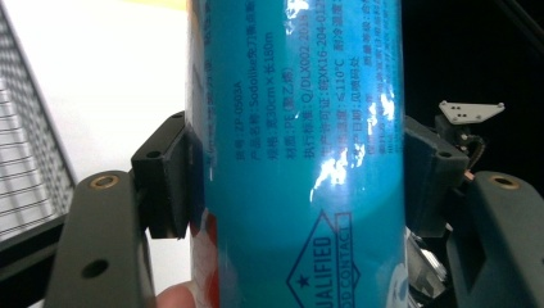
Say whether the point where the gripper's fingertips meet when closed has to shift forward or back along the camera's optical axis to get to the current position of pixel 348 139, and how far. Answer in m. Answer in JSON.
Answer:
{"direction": "back", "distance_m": 0.040}

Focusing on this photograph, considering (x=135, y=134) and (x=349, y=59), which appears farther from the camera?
(x=135, y=134)

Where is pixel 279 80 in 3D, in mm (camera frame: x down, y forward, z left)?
(-17, 65, -2)

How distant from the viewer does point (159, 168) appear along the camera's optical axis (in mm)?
75

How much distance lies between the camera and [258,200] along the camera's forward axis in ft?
0.218

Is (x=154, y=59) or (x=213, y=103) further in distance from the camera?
(x=154, y=59)

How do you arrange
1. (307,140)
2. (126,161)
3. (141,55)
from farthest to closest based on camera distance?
(141,55) → (126,161) → (307,140)

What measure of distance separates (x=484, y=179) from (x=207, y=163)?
0.074m

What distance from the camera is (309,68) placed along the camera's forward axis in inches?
2.58

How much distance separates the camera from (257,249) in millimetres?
66

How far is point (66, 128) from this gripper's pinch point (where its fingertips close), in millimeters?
227

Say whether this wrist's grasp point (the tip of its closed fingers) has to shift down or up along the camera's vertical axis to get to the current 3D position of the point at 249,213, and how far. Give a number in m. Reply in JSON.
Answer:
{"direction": "down", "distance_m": 0.019}

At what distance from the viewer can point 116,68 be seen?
1.001ft

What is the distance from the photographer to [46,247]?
6.7cm

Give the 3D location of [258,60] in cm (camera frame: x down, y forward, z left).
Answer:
(-2.2, 6.6, 0.3)

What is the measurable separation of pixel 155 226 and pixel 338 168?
0.182 feet

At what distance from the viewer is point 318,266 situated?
65mm

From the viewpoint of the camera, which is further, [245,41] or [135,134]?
[135,134]

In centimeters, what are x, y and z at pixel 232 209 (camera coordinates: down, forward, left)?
(1.4, 6.9, 1.0)

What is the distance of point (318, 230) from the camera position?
6.5cm

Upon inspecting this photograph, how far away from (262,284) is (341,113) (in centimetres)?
4.5

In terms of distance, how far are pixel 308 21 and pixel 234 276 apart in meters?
0.064

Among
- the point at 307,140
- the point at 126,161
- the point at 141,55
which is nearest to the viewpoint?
the point at 307,140

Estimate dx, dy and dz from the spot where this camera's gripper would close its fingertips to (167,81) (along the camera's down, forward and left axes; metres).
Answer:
(-0.084, 0.232, 0.133)

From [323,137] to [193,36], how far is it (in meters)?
0.047

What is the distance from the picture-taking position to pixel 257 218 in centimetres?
6.6

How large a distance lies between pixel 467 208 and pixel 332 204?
0.126 ft
